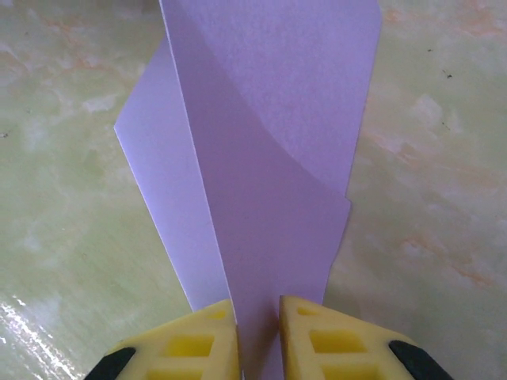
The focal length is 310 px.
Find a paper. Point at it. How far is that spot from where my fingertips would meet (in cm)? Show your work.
Where the fingertips would meet: pixel (261, 311), depth ≈ 9.3 cm
Paper: pixel (240, 161), depth ≈ 10.3 cm
Forward = object depth - fingertip depth = 10.3 - 9.3 = 1.0 cm
Right of the fingertips ≈ -0.7 cm
Down from the fingertips ≈ -4.6 cm
Distance = √(forward² + right² + down²) = √(1.0² + (-0.7)² + (-4.6)²) = 4.8 cm
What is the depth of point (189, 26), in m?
0.108
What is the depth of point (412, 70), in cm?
14.7
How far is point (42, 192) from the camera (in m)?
0.117
